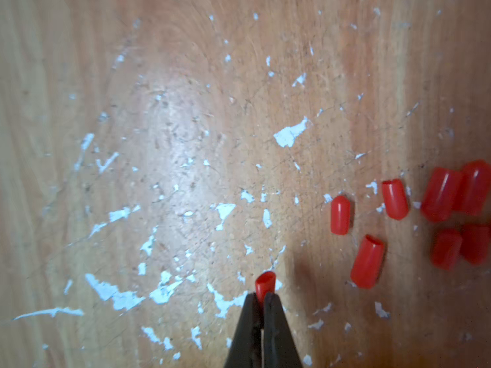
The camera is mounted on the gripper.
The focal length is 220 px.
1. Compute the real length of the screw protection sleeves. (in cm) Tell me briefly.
The true length of the screw protection sleeves, not its pixel size, is 2.4 cm.
